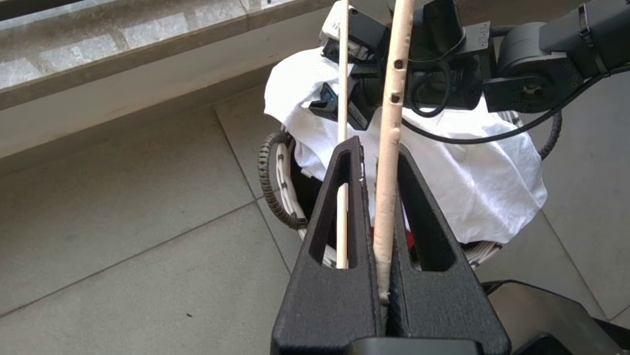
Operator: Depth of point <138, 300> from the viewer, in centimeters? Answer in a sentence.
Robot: The z-distance from the camera to point <138, 300> is 79.2cm.
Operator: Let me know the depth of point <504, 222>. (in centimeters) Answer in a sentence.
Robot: The camera sees point <504, 222> at a depth of 51.7cm.
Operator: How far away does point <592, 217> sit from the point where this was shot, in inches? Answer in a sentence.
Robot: Point <592, 217> lies at roughly 38.8in from the camera.
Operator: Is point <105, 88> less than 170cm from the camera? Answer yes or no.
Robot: Yes.
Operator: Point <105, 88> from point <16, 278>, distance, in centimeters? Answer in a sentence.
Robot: From point <105, 88> to point <16, 278> it is 39.7cm.
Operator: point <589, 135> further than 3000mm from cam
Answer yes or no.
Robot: No.
